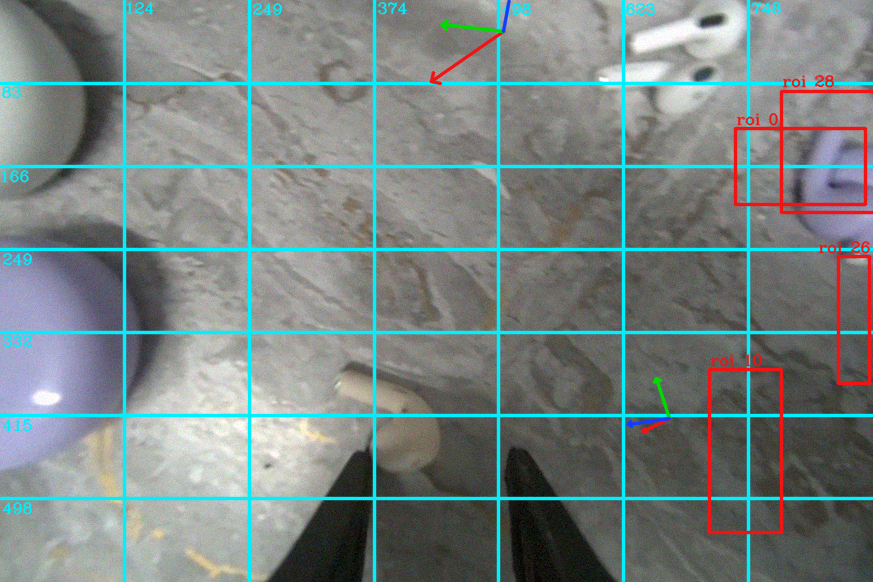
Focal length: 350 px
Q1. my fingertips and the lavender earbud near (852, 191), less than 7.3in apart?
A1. Yes.

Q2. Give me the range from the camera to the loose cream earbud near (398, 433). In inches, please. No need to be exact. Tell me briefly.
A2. Seen from the camera, the loose cream earbud near (398, 433) lies at a depth of 4in.

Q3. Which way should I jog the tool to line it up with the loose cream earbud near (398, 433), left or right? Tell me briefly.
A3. The loose cream earbud near (398, 433) lies to the gripper's left.

